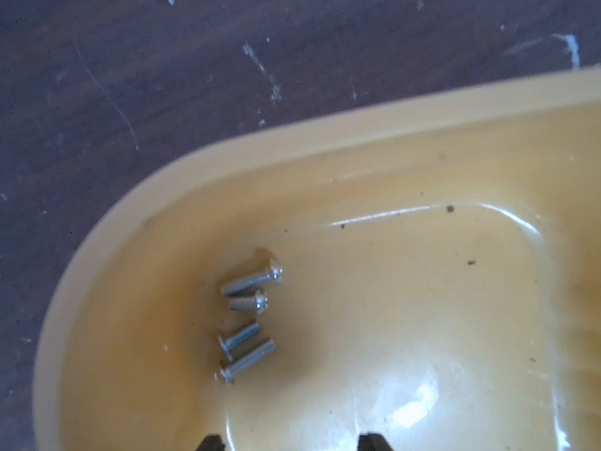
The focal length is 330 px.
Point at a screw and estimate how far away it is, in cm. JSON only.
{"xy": [271, 273], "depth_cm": 12.4}
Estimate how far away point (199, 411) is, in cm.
12.6
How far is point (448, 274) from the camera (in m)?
0.126
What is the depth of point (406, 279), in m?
0.126
